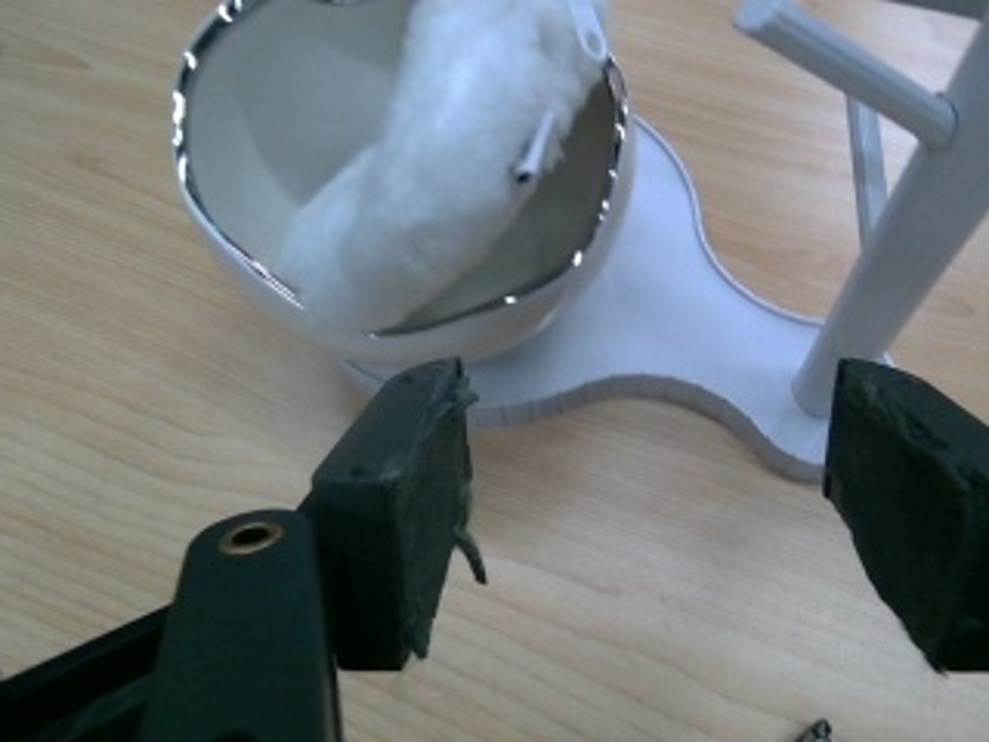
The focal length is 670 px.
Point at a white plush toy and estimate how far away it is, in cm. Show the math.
Position in the image: (452, 140)
Edges: (384, 118), (529, 201)
Size in pixels = sqrt((529 - 384)**2 + (201 - 118)**2) = 167 px
Actual size ~ 3.5 cm
Distance from the camera = focal length * actual size / size in pixels = 670 * 3.5 / 167 = 14.0 cm
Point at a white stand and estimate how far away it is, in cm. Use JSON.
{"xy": [684, 363], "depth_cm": 24.2}
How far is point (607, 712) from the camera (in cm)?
20.3
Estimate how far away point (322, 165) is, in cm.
24.1
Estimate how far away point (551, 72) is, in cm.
15.7
